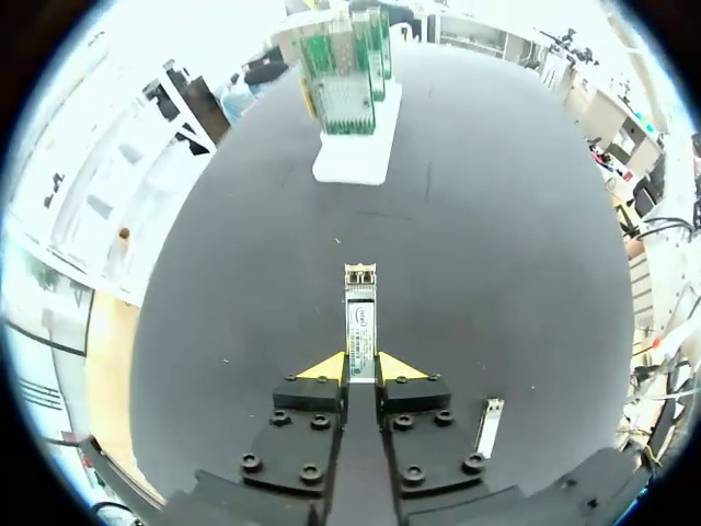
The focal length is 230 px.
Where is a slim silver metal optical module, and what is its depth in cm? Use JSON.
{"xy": [362, 315], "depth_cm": 10.6}
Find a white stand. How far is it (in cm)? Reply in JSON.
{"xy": [354, 159], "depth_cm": 24.1}
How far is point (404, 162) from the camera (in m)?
0.238
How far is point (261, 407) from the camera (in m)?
0.164
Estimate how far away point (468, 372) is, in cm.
15.9
